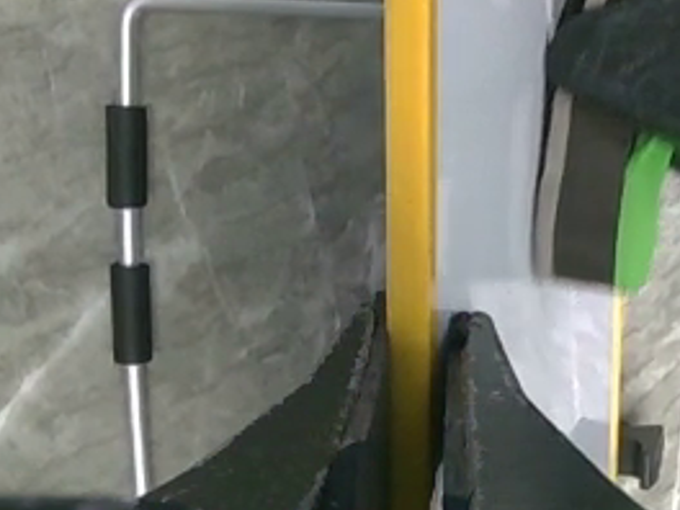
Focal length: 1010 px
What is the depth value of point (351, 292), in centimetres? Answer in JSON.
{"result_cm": 30.9}
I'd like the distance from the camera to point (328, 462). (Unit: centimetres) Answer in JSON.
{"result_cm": 9.0}
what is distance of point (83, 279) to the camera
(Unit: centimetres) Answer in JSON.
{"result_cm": 27.5}
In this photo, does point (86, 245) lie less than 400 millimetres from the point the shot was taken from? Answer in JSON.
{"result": true}
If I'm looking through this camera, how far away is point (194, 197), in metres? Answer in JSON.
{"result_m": 0.283}
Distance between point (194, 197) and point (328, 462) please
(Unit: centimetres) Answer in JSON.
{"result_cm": 20.0}
